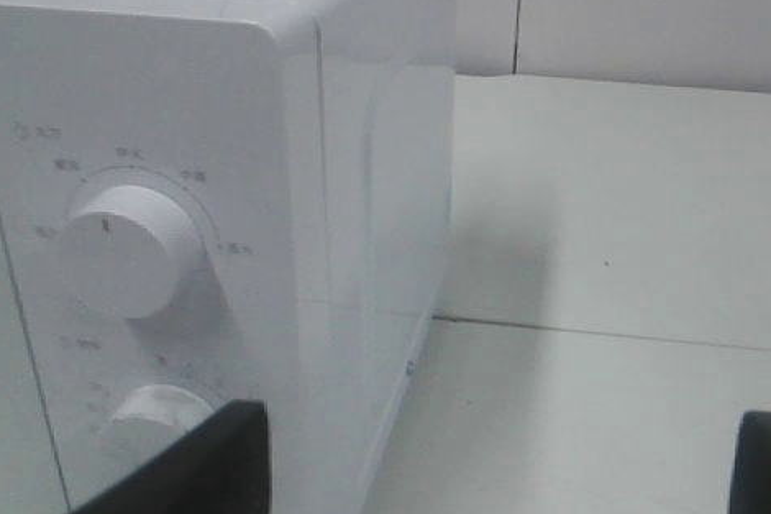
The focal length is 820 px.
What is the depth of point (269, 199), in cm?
24.3
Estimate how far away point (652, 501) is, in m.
0.41
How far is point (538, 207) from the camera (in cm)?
69.3
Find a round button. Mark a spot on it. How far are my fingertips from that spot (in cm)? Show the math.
Where the fingertips would meet: pixel (509, 463), depth: about 12.0 cm
Round button: pixel (132, 248), depth: about 23.6 cm
Forward = object depth - fingertip depth = 23.6 - 12.0 = 11.6 cm
Right of the fingertips: about -10.8 cm
Down from the fingertips: about -3.2 cm
Straight-line distance = sqrt(forward^2 + right^2 + down^2) = sqrt(11.6^2 + (-10.8)^2 + (-3.2)^2) = 16.2 cm
